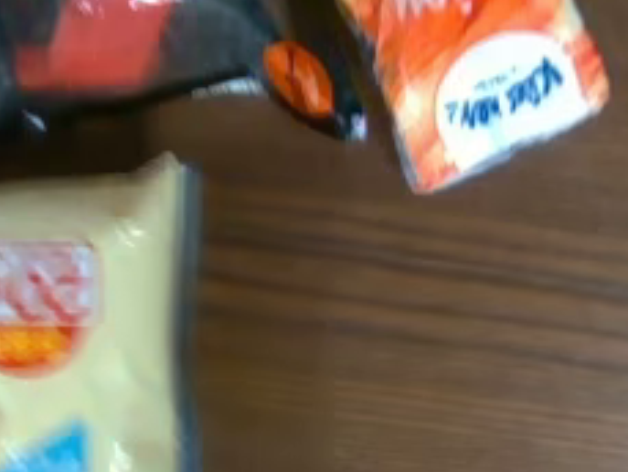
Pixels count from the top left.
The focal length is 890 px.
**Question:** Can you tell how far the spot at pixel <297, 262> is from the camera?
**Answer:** 25.2 centimetres

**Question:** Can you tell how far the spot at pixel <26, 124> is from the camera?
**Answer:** 25.2 centimetres

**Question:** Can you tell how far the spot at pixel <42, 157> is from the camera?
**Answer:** 26.0 centimetres

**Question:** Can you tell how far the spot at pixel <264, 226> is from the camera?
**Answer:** 25.2 centimetres

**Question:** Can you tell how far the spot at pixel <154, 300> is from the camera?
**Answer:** 22.3 centimetres

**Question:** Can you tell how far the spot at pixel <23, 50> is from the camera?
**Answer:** 23.1 centimetres

